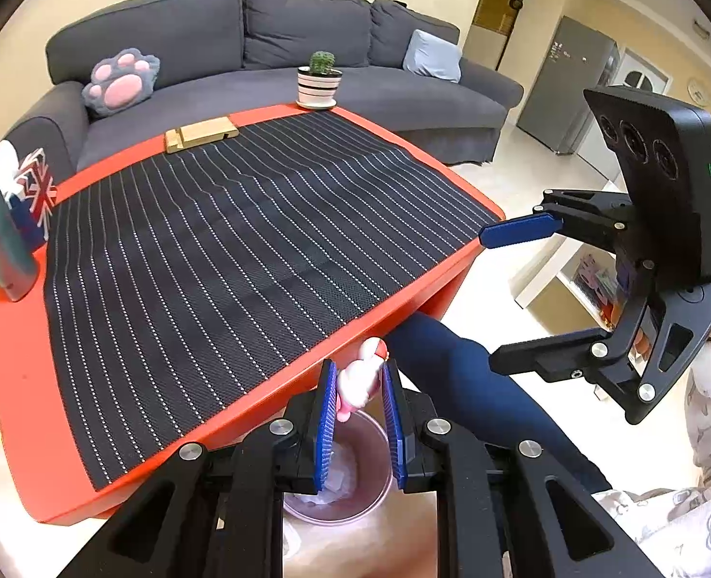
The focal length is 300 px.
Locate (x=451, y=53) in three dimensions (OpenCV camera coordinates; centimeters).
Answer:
(55.0, -136.6, 126.0)

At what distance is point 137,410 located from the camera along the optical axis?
0.17 meters

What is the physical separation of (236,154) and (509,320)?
2.999 ft

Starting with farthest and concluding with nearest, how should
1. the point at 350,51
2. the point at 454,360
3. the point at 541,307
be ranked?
1. the point at 350,51
2. the point at 541,307
3. the point at 454,360

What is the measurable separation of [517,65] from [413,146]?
129.34 inches

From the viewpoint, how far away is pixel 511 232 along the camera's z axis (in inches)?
6.87

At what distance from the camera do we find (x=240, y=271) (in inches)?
10.39

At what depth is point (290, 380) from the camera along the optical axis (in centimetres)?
21.1

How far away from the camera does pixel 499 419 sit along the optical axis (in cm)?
29.7

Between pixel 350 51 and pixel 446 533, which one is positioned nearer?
pixel 446 533

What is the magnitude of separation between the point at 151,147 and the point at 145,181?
0.13m

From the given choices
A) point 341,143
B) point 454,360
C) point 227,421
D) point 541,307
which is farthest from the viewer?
point 541,307

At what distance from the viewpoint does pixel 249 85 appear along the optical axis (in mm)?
746

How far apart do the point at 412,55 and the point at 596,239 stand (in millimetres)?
1596

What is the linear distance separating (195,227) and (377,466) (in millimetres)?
472

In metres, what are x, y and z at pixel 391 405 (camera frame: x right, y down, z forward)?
(0.012, 0.038, 0.091)

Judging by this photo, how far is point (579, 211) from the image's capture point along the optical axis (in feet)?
0.47

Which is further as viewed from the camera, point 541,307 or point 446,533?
point 541,307

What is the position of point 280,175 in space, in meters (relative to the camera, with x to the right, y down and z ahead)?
(-0.098, -0.149, 0.363)

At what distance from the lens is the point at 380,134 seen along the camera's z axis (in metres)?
0.52

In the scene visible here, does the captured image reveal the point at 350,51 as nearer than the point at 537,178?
Yes

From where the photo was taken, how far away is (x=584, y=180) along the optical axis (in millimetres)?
2239

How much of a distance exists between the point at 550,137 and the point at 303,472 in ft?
11.91
